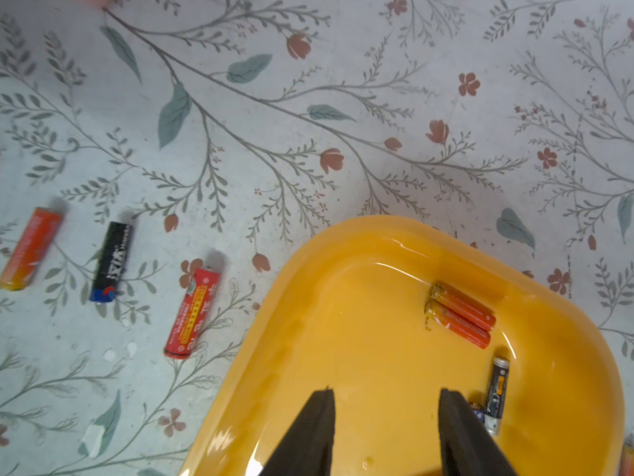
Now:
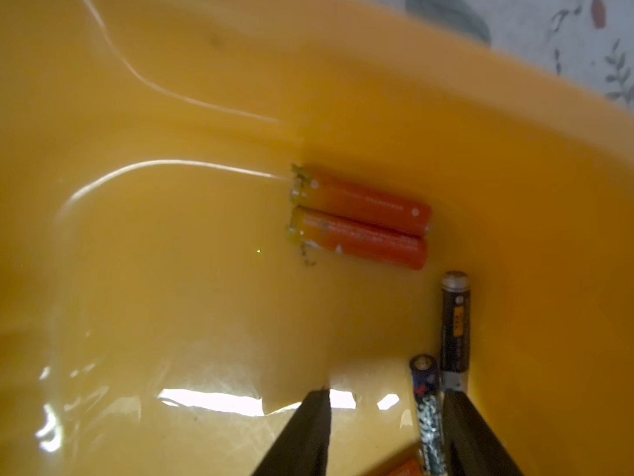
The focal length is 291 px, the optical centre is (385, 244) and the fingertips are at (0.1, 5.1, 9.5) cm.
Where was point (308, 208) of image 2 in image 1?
[438, 302]
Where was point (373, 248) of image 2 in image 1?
[464, 330]
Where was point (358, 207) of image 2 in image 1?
[461, 307]
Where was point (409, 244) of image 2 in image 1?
[481, 333]
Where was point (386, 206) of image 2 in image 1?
[475, 311]
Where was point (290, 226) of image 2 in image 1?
[428, 307]
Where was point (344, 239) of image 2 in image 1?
[452, 322]
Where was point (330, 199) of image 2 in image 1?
[450, 300]
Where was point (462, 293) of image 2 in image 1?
[504, 369]
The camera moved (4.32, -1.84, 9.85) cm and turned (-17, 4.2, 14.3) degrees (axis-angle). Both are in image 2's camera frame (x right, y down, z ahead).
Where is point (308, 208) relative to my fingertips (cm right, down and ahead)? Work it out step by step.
Match in image 1: (438, 302)
Lens distortion: small
With the camera's turn undone = (438, 302) rotated by (17, -4.2, -14.3) degrees = (418, 204)
Parallax in x = 418 − 308 = 110 px
Pixels from centre = 418 − 385 = 33 px
Depth = (focal length × move right − pixels from centre × move ahead) ÷ parallax = (291 × 4.32 − 33 × 9.85) ÷ 110 = (1257.12 − 325.05) ÷ 110 = 932.07 ÷ 110 = 8.5 cm
Right of the camera = (x − centre x) × depth ÷ focal length = (308 − 385) × 8.5 ÷ 291 = -2.2 cm
Down from the camera = (y − centre y) × depth ÷ focal length = (208 − 244) × 8.5 ÷ 291 = -1.1 cm
Offset = (right, down, depth) − fingertips = (-2.2, -1.1, 8.5) − (0.1, 5.1, 9.5) = (-2.3, -6.2, -1.0) cm
Between the fingers? no
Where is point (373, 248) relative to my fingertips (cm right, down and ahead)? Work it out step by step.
Match in image 1: (464, 330)
Lens distortion: small
With the camera's turn undone = (464, 330) rotated by (17, -4.2, -14.3) degrees = (447, 223)
Parallax in x = 447 − 373 = 74 px
Pixels from centre = 447 − 385 = 62 px
Depth = (focal length × move right − pixels from centre × move ahead) ÷ parallax = (291 × 4.32 − 62 × 9.85) ÷ 74 = (1257.12 − 610.7) ÷ 74 = 646.42 ÷ 74 = 8.7 cm
Right of the camera = (x − centre x) × depth ÷ focal length = (373 − 385) × 8.7 ÷ 291 = -0.4 cm
Down from the camera = (y − centre y) × depth ÷ focal length = (248 − 244) × 8.7 ÷ 291 = 0.1 cm
Offset = (right, down, depth) − fingertips = (-0.4, 0.1, 8.7) − (0.1, 5.1, 9.5) = (-0.5, -5.0, -0.8) cm
Between the fingers? no
